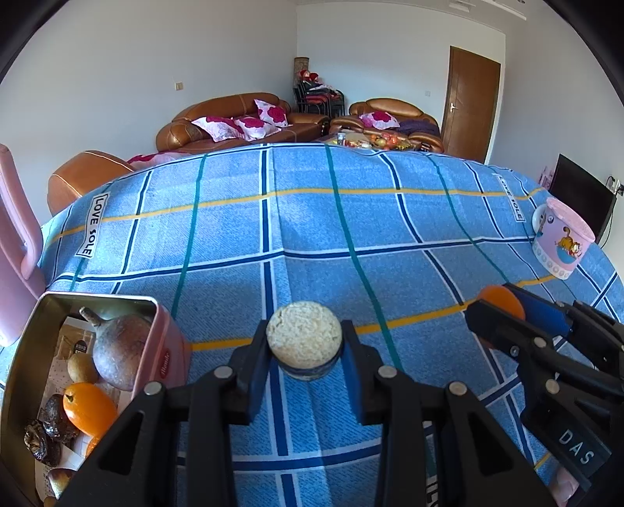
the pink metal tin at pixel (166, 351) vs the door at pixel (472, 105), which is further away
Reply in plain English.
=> When the pink metal tin at pixel (166, 351) and the door at pixel (472, 105) are compared by camera distance, the farther is the door.
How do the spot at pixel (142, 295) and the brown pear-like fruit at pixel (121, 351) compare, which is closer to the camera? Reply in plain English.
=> Measured from the camera, the closer of the spot at pixel (142, 295) and the brown pear-like fruit at pixel (121, 351) is the brown pear-like fruit at pixel (121, 351).
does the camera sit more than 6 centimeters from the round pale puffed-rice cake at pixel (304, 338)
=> Yes.
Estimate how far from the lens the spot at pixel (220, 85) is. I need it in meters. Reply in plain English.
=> Relative to the camera, the spot at pixel (220, 85) sits at a depth of 2.120 meters.
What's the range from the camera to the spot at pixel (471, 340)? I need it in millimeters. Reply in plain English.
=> Seen from the camera, the spot at pixel (471, 340) lies at a depth of 144 millimeters.
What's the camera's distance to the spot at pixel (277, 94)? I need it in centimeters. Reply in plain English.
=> The spot at pixel (277, 94) lies at roughly 301.8 centimeters from the camera.
